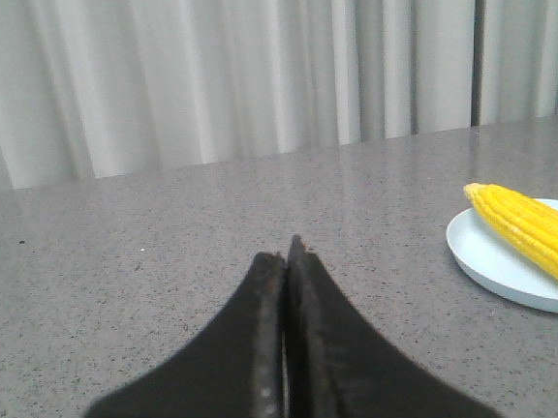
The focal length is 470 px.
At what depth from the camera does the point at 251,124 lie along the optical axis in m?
0.81

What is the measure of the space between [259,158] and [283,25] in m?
0.22

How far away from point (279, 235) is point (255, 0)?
401 millimetres

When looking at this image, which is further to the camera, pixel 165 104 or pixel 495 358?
pixel 165 104

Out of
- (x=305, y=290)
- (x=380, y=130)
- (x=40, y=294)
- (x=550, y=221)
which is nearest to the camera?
(x=305, y=290)

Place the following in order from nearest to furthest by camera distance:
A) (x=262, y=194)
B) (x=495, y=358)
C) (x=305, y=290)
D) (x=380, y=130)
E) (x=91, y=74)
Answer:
(x=305, y=290)
(x=495, y=358)
(x=262, y=194)
(x=91, y=74)
(x=380, y=130)

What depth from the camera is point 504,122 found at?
33.76 inches

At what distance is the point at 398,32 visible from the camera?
0.77 meters

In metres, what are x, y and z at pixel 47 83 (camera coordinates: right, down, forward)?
(-0.360, -0.196, 0.743)

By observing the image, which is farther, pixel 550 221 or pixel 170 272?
pixel 170 272

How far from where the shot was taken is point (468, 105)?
32.75 inches

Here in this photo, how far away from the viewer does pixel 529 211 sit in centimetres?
43.2

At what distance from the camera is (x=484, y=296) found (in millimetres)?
400

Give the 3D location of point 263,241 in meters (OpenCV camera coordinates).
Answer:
(-0.018, 0.036, 0.527)

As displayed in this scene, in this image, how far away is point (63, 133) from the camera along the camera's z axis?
778 mm

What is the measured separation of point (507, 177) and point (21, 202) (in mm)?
689

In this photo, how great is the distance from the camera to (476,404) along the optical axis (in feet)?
0.21

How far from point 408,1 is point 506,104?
0.886 feet

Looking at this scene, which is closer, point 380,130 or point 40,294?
point 40,294

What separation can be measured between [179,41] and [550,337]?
2.046ft

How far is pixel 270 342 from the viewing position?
0.08m

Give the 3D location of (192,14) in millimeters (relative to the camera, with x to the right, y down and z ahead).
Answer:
(-131, -292, 704)

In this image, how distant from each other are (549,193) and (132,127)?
0.61 metres
